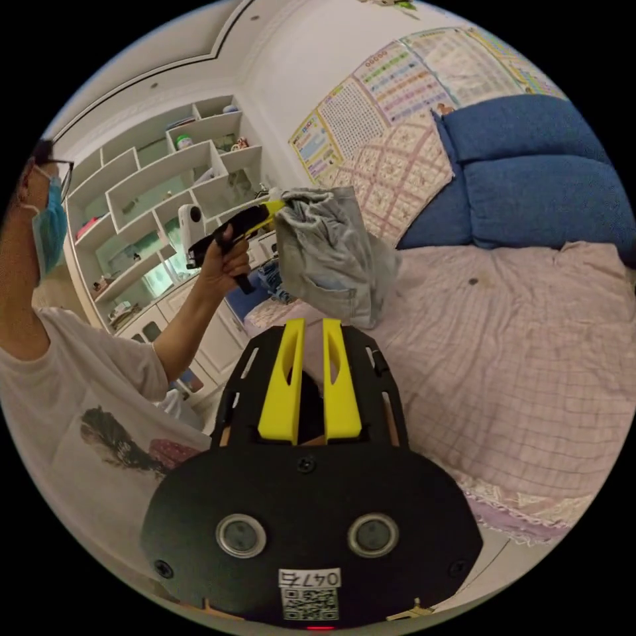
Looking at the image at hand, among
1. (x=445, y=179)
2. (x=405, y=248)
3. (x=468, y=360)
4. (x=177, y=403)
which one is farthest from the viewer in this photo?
(x=177, y=403)

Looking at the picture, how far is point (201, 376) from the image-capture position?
2.062 meters

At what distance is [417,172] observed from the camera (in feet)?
2.543

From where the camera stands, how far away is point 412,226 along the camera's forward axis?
37.82 inches

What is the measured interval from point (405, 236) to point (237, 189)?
3.097 m

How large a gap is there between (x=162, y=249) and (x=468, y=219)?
284.2 cm

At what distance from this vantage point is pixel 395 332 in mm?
569

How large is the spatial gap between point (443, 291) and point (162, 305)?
100.41 inches

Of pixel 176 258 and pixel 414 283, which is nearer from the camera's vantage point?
pixel 414 283

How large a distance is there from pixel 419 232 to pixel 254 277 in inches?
54.64

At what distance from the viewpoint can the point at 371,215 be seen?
3.749 feet

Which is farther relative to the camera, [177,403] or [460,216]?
[177,403]

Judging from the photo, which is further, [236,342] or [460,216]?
[236,342]

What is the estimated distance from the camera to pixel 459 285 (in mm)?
588

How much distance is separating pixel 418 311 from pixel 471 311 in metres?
0.182

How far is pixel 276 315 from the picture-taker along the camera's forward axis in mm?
1277

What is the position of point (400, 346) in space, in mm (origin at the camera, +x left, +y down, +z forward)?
(-228, 61, 509)

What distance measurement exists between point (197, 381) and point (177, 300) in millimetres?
1065

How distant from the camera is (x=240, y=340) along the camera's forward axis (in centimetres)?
228.8

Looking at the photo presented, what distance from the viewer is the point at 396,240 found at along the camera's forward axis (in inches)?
43.20

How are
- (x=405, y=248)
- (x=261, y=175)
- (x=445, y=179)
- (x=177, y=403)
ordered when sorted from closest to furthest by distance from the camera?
(x=445, y=179), (x=405, y=248), (x=177, y=403), (x=261, y=175)

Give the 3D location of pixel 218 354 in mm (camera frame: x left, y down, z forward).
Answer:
(1300, 371, 2156)

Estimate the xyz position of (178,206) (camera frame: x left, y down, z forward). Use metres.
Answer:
(1.862, -1.552, 1.735)
